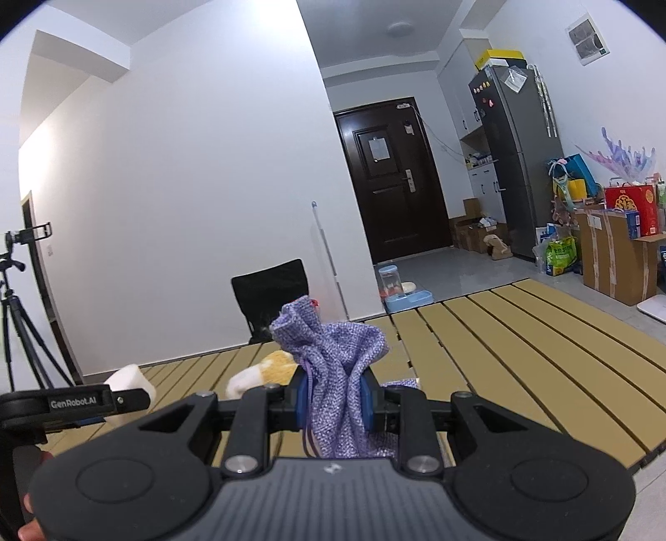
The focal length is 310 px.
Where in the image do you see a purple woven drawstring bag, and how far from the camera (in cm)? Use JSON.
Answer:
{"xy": [337, 358], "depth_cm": 13.3}

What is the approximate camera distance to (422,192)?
12.720 ft

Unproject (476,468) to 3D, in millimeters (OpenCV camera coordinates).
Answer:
(28, 34, 51)

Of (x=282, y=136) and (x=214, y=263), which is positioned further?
(x=214, y=263)

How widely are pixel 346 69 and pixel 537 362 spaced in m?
4.31

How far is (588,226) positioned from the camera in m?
1.38

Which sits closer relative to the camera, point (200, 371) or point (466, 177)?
point (200, 371)

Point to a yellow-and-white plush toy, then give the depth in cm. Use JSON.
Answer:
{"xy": [270, 371], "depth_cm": 43.3}

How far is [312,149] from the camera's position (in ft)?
5.57

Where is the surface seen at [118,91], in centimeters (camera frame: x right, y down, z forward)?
(-172.1, -166.1, 156.0)

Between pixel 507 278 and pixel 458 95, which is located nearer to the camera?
pixel 507 278

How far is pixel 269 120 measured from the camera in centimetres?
165.2

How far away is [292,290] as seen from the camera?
4.666 feet

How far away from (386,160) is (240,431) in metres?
4.26

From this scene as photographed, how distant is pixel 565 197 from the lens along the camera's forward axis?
1.77 meters

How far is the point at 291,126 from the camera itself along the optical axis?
1661 mm

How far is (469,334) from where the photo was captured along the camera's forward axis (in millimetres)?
476

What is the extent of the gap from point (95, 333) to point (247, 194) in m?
1.86

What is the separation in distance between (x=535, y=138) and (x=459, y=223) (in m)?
1.85

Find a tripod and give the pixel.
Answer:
[19, 308]
